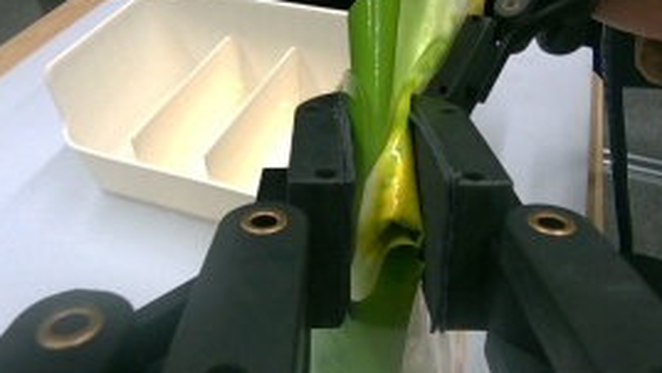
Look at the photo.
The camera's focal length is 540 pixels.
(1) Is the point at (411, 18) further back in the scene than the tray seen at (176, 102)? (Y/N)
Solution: N
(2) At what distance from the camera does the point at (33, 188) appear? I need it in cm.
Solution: 38.9 centimeters
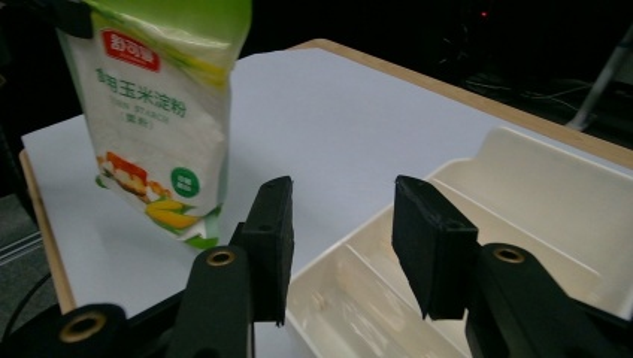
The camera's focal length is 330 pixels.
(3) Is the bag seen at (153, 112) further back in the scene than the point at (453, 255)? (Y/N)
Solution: Y
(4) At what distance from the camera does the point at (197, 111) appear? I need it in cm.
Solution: 20.4 centimeters
